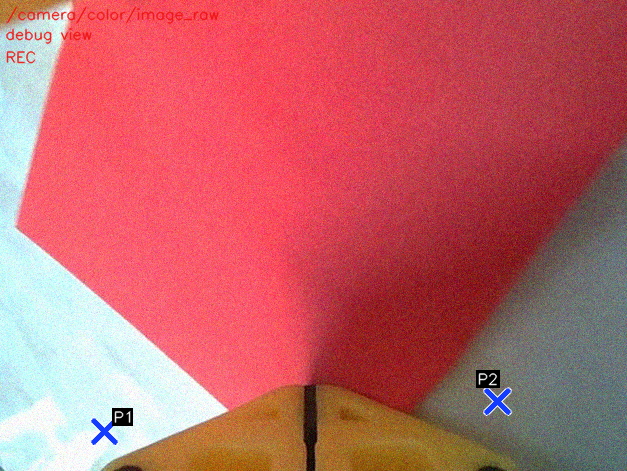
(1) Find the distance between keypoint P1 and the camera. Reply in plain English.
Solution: I'd estimate 15.7 cm.
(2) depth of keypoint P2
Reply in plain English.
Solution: Roughly 7.2 cm.
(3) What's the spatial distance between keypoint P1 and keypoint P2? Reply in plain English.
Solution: Around 13.0 cm.
